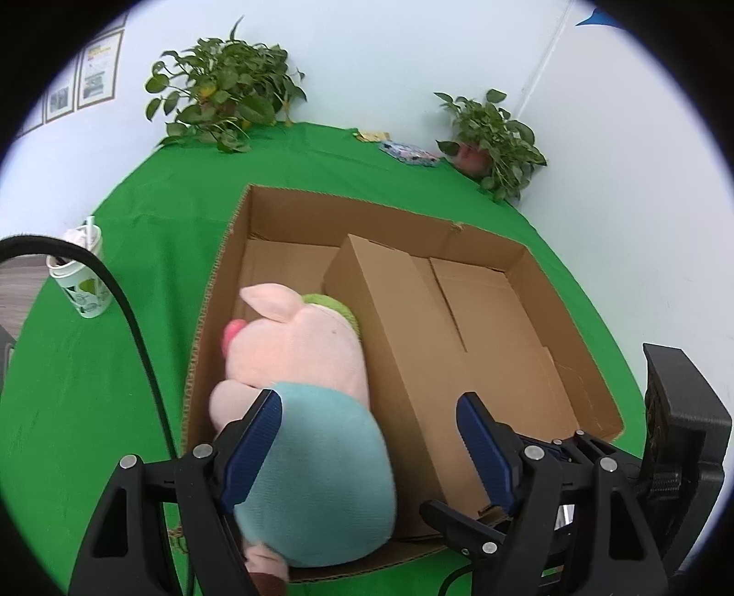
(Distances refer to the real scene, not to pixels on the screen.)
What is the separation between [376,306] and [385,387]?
0.206 ft

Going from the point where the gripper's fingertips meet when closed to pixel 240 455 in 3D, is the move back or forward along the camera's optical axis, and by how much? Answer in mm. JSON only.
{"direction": "back", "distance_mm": 59}

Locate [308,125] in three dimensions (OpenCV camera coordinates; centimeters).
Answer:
(-20.8, -66.9, 80.1)

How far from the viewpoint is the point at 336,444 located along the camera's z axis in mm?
126

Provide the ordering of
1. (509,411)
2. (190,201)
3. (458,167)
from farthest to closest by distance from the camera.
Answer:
(458,167)
(190,201)
(509,411)

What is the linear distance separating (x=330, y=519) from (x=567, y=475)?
0.322 ft

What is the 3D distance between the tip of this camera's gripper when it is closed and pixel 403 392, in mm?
54

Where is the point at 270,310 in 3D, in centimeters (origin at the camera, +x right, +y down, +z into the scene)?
(-6.3, -0.6, 17.2)

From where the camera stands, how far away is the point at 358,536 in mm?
108

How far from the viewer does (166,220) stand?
0.321 m

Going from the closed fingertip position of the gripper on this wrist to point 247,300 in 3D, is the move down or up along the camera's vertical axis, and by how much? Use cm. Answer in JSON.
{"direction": "up", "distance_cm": 4.7}

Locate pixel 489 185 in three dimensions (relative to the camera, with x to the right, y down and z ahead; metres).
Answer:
(0.415, -0.461, 0.839)

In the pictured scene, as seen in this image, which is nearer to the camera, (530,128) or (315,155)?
(315,155)

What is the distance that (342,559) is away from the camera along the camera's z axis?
0.340 ft

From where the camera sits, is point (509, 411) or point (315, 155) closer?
point (509, 411)

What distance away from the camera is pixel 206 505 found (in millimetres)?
49

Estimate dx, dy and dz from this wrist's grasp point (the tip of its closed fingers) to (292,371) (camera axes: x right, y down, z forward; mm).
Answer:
(-41, -6, 18)

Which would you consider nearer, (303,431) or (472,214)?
(303,431)

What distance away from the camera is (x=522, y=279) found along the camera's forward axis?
44.4 cm

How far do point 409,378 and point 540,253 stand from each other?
72.8 cm

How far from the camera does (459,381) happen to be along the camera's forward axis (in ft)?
0.669

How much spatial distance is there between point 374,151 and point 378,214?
0.569 meters

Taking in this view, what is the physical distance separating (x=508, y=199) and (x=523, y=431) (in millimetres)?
957

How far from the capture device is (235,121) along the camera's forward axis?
0.541 metres

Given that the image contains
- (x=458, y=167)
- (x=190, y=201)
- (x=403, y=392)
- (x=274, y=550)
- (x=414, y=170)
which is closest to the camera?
(x=274, y=550)

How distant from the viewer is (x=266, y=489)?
0.100 m
